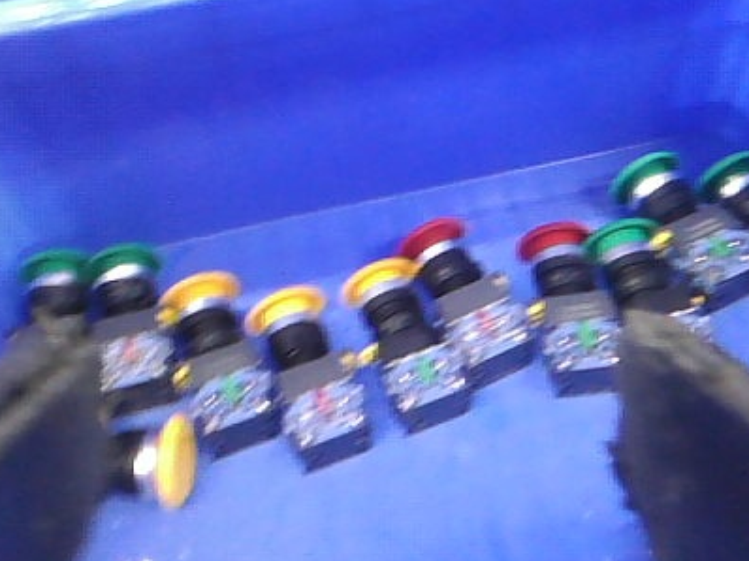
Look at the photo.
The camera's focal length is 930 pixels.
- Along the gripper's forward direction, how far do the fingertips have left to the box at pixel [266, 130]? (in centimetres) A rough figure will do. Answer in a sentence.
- In the gripper's forward direction, the gap from the tips to the box at pixel [266, 130] measures 33 cm.
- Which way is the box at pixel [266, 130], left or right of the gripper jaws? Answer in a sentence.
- Relative to the end effector, the box at pixel [266, 130] falls on the left.
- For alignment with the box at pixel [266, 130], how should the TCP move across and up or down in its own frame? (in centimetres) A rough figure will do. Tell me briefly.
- The gripper should go 4 cm left and 7 cm down.
